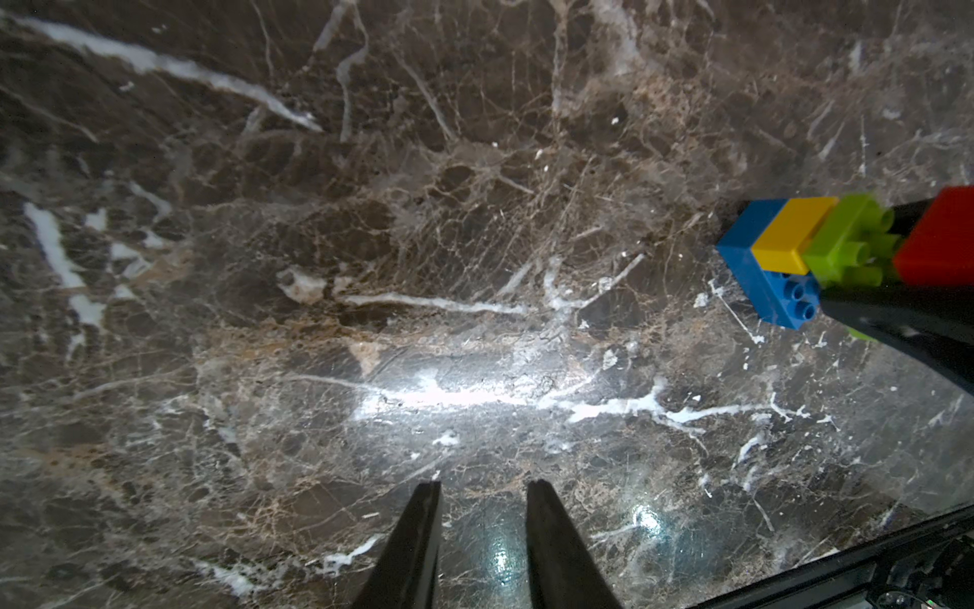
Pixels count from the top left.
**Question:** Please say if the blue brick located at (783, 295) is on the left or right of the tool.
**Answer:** I'm going with right.

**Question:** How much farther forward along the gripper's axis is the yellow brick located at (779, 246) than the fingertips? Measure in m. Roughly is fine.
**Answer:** Still 0.09 meters.

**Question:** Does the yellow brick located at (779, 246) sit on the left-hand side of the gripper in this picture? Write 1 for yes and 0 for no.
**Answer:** 0

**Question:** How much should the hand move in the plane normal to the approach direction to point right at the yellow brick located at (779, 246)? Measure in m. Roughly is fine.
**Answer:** You'd move 0.14 meters to the right and 0.04 meters up.

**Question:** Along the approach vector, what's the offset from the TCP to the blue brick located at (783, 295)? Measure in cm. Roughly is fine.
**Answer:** That'd be 10 centimeters.

